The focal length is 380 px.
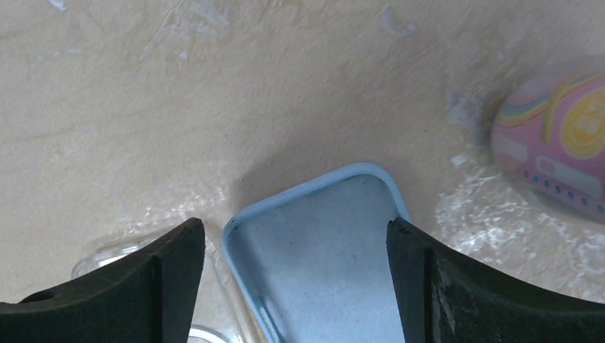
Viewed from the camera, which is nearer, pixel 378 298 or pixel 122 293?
pixel 122 293

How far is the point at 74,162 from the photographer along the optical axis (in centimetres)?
17.3

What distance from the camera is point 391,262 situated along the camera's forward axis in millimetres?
144

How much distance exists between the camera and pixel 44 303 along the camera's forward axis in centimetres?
6.7

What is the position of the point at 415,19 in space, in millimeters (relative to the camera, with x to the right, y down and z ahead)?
(41, -55, 140)

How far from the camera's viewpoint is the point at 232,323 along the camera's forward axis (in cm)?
17.6

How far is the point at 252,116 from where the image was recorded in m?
0.156

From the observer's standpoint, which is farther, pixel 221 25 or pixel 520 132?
pixel 221 25

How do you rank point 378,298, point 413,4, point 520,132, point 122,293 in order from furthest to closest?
1. point 378,298
2. point 413,4
3. point 520,132
4. point 122,293

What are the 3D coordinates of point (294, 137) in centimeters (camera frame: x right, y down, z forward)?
(-0.3, -1.4, 15.6)

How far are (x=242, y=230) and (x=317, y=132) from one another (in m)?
0.053

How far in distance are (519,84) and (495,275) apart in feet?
0.265

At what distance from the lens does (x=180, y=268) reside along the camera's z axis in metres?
0.117

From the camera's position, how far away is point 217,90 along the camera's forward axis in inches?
6.14

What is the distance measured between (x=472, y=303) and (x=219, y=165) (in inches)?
4.52

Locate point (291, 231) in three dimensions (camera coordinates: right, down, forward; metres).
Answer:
(-0.005, 0.025, 0.159)

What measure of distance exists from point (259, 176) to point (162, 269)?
0.067 meters

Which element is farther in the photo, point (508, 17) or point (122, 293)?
point (508, 17)

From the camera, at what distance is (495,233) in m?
0.152

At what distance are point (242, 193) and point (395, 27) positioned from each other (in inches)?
3.51

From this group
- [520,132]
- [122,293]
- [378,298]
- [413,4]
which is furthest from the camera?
[378,298]

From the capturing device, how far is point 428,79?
144mm

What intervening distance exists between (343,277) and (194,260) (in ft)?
0.212
